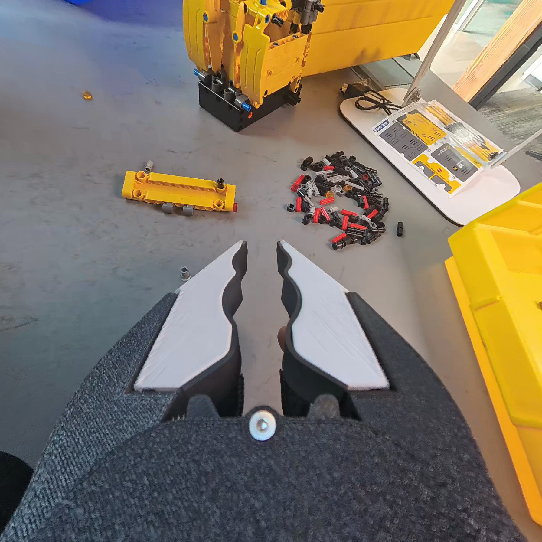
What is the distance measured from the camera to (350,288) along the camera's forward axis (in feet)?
0.68

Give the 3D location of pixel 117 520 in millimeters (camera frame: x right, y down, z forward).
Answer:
(-25, 41, 40)

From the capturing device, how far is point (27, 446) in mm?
124

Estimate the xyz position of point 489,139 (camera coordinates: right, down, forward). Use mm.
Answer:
(329, -199, 373)

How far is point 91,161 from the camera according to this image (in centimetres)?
20.5

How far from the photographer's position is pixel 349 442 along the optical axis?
5.0 cm

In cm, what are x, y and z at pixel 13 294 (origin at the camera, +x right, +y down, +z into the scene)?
(-16.3, 1.5, 15.1)

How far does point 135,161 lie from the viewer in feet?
0.71

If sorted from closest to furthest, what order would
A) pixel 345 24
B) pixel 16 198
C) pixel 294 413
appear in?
pixel 294 413
pixel 16 198
pixel 345 24

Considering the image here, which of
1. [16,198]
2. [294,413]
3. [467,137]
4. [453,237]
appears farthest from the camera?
[467,137]

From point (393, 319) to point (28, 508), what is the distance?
0.21 m

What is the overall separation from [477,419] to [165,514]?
0.753 feet

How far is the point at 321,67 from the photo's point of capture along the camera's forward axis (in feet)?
1.07

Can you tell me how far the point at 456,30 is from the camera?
2.77 meters

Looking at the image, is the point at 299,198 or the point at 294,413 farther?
the point at 299,198

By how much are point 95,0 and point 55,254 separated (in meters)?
0.38

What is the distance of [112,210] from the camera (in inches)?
7.50

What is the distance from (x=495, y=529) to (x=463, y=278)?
20.1 centimetres

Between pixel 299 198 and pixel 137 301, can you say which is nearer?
pixel 137 301

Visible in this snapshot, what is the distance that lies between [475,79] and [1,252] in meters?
2.78

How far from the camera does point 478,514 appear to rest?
4.4 cm

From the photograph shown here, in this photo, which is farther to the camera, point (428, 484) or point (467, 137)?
point (467, 137)

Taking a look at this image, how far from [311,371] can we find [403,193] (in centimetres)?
27.5
